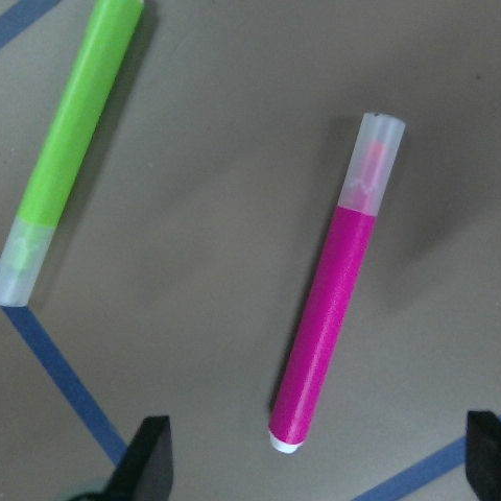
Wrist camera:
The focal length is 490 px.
(1) Tell me whether the jaws would still fall short of the purple pen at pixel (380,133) once pushed 10 millimetres along their axis. Answer yes or no.
Solution: yes
(2) How far above or below the gripper's pointing line is the purple pen in the wrist camera image? Answer in millimeters.
Solution: 98 up
(3) how much left or right till im lined up with the purple pen
Answer in millimeters.
Solution: 24 to the right
